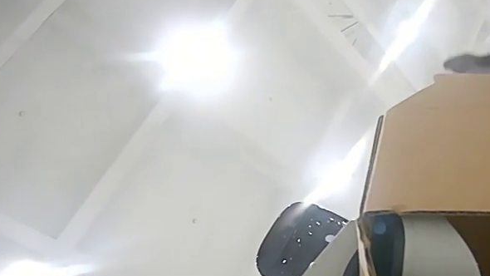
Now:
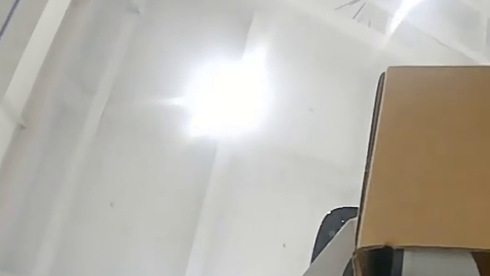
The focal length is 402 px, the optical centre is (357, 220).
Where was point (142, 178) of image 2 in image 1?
[69, 100]
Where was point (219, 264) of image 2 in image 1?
[120, 218]
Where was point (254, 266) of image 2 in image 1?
[157, 232]
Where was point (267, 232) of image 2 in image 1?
[183, 203]
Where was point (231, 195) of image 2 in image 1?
[159, 153]
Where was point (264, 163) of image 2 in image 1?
[205, 134]
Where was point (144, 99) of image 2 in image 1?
[102, 21]
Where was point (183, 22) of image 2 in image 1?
out of view
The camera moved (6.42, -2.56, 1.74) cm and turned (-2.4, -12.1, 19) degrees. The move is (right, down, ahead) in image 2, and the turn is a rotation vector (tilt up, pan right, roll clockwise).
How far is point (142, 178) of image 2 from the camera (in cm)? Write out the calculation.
Match in image 1: (69, 100)
Lens distortion: too large to triangulate
Depth by eye ≈ 365.8 cm
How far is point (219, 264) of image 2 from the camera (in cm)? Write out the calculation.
Match in image 1: (120, 218)
Lens distortion: too large to triangulate
Depth by eye ≈ 388.8 cm
